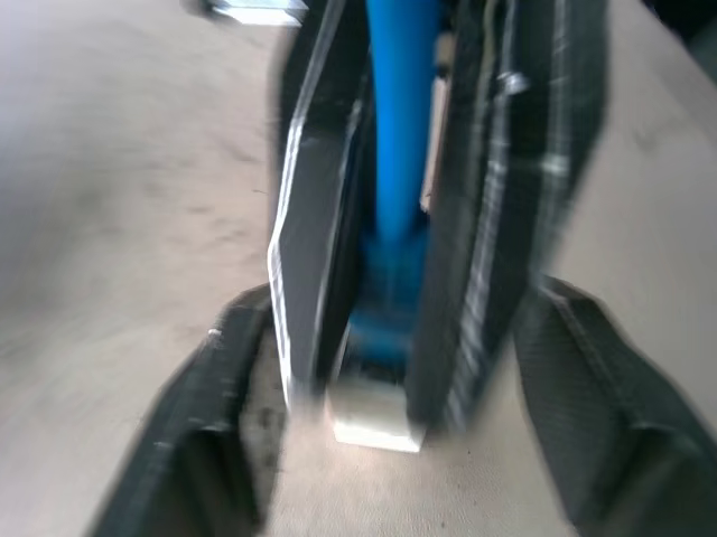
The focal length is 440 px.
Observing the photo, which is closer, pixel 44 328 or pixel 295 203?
pixel 295 203

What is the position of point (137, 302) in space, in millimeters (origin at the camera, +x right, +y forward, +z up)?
(-65, 128, -10)

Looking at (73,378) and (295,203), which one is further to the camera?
(73,378)

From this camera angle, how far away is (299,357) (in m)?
0.061

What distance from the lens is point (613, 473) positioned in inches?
2.44

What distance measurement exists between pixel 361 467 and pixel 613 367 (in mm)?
63

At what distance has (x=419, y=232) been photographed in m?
0.064

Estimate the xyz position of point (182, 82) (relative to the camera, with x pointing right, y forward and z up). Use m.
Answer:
(-0.074, 0.183, 0.079)

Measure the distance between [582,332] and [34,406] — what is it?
0.416ft

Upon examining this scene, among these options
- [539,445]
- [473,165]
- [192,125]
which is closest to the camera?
[473,165]

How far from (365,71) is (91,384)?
106mm

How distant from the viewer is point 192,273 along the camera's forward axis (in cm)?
13.4

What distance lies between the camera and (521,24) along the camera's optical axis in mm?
55

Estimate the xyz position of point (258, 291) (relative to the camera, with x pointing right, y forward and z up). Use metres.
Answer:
(-0.019, 0.085, -0.004)

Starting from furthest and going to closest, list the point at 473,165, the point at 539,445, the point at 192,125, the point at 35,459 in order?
the point at 192,125 > the point at 35,459 > the point at 539,445 > the point at 473,165

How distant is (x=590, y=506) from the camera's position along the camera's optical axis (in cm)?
6.5

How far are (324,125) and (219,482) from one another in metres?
0.053

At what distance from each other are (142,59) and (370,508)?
198 mm

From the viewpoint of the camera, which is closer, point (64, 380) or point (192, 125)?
point (64, 380)

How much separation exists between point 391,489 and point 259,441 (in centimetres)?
4.7

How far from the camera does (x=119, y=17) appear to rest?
0.681ft

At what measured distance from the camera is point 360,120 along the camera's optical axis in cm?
6.1

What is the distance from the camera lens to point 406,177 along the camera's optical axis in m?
0.063
